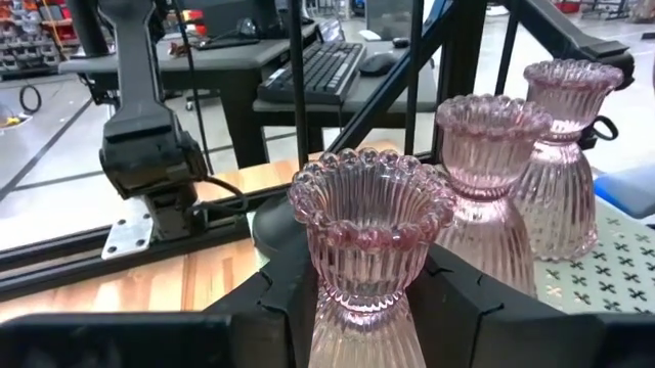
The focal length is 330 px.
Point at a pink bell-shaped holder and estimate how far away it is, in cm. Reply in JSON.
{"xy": [571, 85], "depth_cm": 14.6}
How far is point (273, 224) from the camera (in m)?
0.194
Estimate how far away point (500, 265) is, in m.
0.130
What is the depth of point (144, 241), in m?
0.386
